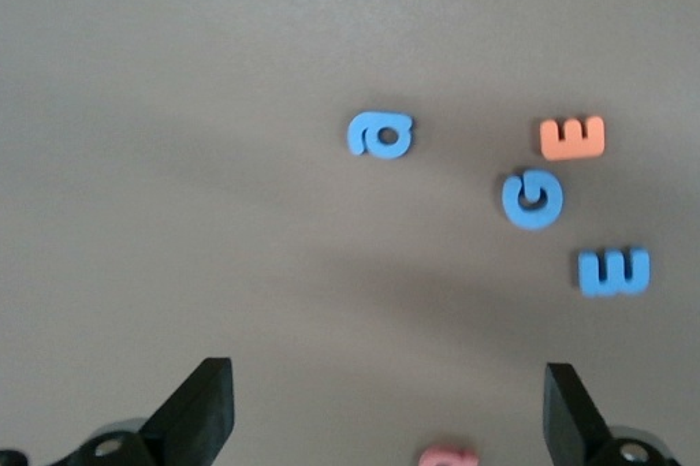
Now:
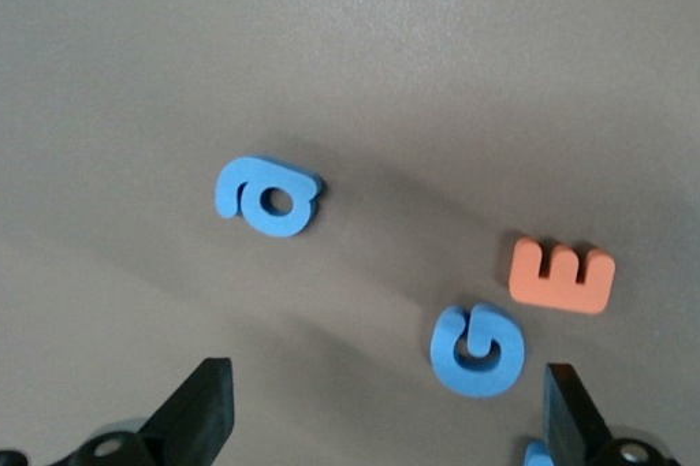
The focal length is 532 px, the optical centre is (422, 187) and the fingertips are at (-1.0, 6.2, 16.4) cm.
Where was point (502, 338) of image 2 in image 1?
[546, 186]
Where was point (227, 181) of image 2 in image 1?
[354, 130]
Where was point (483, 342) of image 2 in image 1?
[535, 191]
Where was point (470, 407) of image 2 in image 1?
[535, 236]
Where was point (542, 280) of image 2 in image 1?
[561, 143]
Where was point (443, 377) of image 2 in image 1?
[514, 220]
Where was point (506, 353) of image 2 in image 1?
[550, 195]
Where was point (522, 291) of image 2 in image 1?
[551, 153]
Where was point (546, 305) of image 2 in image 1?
[568, 158]
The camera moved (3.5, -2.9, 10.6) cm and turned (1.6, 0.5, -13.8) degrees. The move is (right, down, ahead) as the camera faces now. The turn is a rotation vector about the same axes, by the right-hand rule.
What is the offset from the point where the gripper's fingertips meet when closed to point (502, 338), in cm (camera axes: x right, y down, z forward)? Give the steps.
Match in image 1: (546, 186)
Lens distortion: small
Without the rotation = (546, 186) rotated by (-1.6, -0.5, 13.8) degrees = (536, 230)
Parallax in y = 230 − 338 = -108 px
Pixels from centre = 230 − 187 = 43 px
Depth = (focal length × move down − pixels from centre × move ahead) / parallax = (532 × (-2.9) − 43 × 10.6) / (-108) = (-1542.8 − 455.8) / (-108) = -1998.6 / (-108) = 18.5 cm
Right of the camera = (x − centre x) × depth / focal length = (502 − 422) × 18.5 / 532 = 2.8 cm
Down from the camera = (y − centre y) × depth / focal length = (338 − 187) × 18.5 / 532 = 5.3 cm
Offset = (right, down, depth) − fingertips = (2.8, 5.3, 18.5) − (-1.0, 6.2, 16.4) = (3.8, -0.9, 2.1) cm
Would closing now pinch that exact spot? no
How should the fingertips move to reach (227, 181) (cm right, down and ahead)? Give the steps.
Match in image 1: (354, 130)
Lens distortion: small
Without the rotation = (354, 130) rotated by (-1.6, -0.5, 13.8) degrees = (363, 130)
Parallax in x = 363 − 227 = 136 px
Pixels from centre = 363 − 422 = -59 px
Depth = (focal length × move right − pixels from centre × move ahead) / parallax = (532 × 3.5 − (-59) × 10.6) / 136 = (1862 − (-625.4)) / 136 = 2487.4 / 136 = 18.3 cm
Right of the camera = (x − centre x) × depth / focal length = (227 − 422) × 18.3 / 532 = -6.7 cm
Down from the camera = (y − centre y) × depth / focal length = (181 − 187) × 18.3 / 532 = -0.2 cm
Offset = (right, down, depth) − fingertips = (-6.7, -0.2, 18.3) − (-1.0, 6.2, 16.4) = (-5.7, -6.4, 1.9) cm
Would closing now pinch that exact spot? no
